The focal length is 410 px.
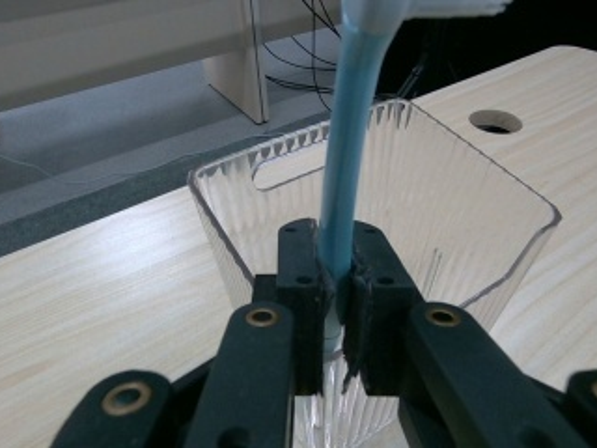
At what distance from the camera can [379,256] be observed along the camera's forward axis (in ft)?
0.292

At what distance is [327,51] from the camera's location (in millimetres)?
1921

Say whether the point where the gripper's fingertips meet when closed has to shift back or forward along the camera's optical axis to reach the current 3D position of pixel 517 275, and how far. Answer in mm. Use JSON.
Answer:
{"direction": "forward", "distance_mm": 37}

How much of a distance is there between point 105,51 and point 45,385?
4.443ft

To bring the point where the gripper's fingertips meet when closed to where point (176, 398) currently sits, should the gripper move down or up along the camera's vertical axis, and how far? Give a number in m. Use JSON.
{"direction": "down", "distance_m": 0.020}

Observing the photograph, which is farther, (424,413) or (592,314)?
(592,314)

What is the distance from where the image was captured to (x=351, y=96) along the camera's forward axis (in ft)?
0.235

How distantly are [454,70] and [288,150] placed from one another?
1.391 metres

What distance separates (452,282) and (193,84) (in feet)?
7.058

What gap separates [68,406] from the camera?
0.666ft

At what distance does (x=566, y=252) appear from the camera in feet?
0.885

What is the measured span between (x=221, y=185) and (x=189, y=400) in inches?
4.20

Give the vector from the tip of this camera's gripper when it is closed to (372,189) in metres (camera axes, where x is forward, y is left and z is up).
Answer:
(0.099, -0.029, 0.024)

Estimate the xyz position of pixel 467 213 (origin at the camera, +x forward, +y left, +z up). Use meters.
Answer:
(0.178, -0.074, 0.005)

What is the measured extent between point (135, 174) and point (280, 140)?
4.911 ft

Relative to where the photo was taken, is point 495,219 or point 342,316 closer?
point 342,316

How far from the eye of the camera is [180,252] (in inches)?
11.18

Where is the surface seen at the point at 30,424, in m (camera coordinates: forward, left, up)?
(0.195, 0.132, -0.099)

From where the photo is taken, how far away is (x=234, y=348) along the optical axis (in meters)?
0.063

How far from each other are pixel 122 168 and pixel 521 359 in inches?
62.57

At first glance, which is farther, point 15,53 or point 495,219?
point 15,53

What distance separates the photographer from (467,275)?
0.193m

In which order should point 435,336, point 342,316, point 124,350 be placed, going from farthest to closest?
point 124,350 > point 342,316 > point 435,336

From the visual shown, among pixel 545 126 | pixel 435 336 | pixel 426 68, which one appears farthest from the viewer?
pixel 426 68

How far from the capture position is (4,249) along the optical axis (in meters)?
1.239

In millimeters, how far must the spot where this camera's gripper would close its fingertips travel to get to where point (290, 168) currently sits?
71

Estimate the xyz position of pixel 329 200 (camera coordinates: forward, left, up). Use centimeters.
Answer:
(8.3, -0.6, 0.5)
